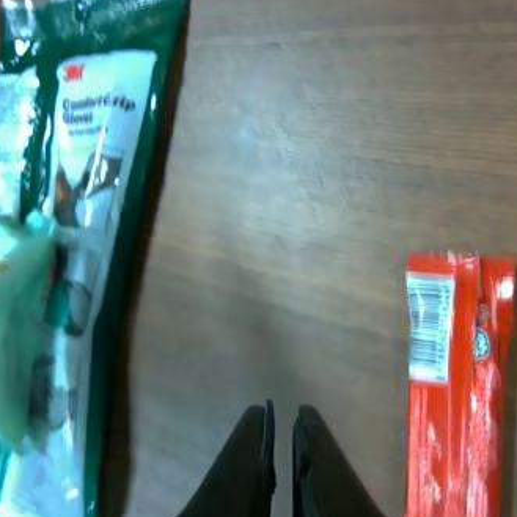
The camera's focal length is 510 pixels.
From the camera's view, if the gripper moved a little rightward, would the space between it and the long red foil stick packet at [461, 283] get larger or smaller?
Smaller.
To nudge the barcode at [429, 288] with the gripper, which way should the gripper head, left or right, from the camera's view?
Right.
